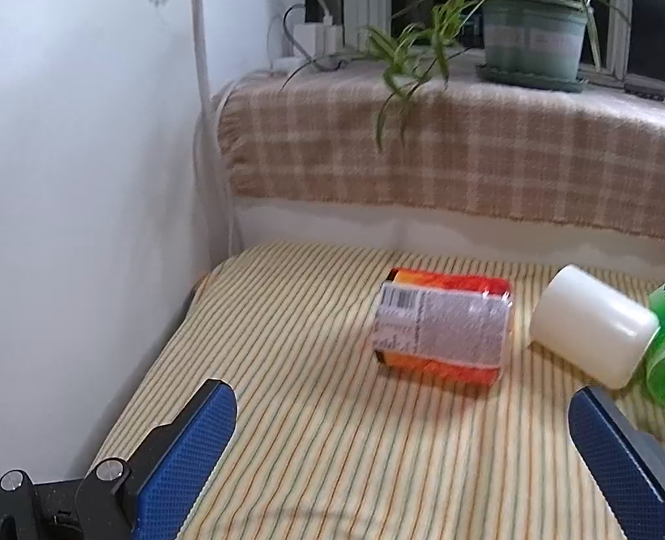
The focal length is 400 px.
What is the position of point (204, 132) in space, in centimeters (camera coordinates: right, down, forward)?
(-16.5, -17.0, 46.9)

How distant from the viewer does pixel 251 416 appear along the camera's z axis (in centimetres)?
29.5

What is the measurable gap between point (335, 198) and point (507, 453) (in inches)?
13.07

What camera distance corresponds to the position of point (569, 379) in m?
0.284

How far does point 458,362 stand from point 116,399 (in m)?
0.343

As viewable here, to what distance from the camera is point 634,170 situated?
1.048ft

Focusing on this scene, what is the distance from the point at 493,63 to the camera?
429 mm

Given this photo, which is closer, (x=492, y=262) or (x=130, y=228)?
(x=130, y=228)

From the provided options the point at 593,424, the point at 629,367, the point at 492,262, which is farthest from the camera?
the point at 492,262

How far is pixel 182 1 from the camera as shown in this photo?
1.211 feet

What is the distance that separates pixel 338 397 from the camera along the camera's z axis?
0.992 ft

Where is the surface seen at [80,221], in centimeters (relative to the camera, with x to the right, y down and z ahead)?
(-23.4, -4.4, 31.5)

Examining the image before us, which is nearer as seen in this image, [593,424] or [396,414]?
[593,424]

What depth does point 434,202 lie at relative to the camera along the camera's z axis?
0.427m

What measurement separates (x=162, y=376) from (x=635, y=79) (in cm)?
126.7

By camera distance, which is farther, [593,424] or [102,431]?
[102,431]

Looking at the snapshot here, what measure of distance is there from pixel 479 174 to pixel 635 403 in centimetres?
27.1

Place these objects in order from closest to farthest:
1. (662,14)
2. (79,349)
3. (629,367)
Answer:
1. (629,367)
2. (79,349)
3. (662,14)

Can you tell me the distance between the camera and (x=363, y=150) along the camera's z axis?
1.380 feet

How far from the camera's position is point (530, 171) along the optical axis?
368 mm

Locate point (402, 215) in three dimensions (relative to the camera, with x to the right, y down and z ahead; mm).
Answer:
(80, -63, 457)

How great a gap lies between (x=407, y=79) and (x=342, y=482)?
1.130ft

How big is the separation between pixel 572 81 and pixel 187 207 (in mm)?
493
